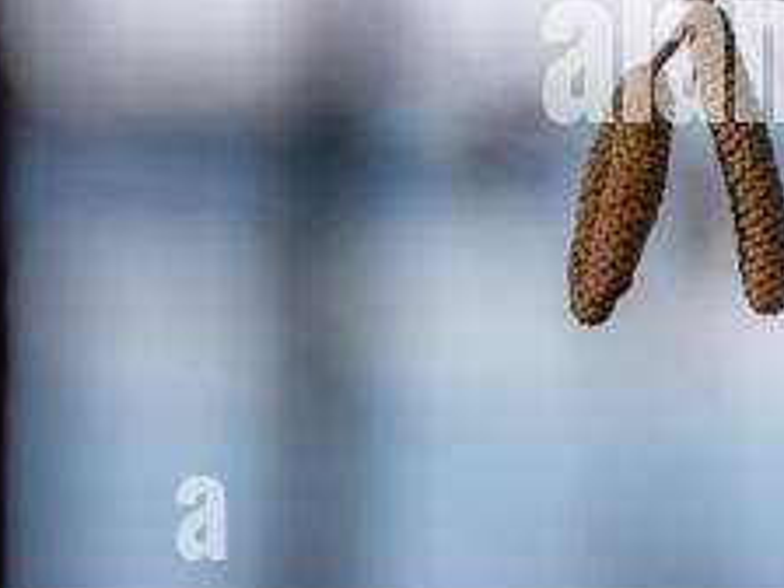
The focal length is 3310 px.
Question: What's the grasp width for the yellow-brown catkin near (x=743, y=159) in inches?
Answer: approx. 0.2in

Question: Give the true size of the yellow-brown catkin near (x=743, y=159) along its longest axis. I need it in inches.
Answer: approx. 1.2in

Question: Depth reading at the yellow-brown catkin near (x=743, y=159) in inches?
Answer: approx. 12.5in

